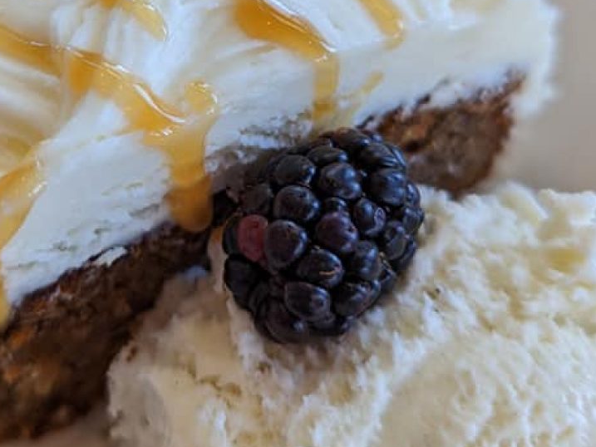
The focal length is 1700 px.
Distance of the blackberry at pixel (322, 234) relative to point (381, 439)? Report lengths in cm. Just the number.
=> 2.3
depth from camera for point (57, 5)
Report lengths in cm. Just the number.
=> 19.6
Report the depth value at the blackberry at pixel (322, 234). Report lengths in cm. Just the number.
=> 17.9
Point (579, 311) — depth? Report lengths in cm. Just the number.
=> 18.9
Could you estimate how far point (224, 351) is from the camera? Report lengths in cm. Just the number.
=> 19.2
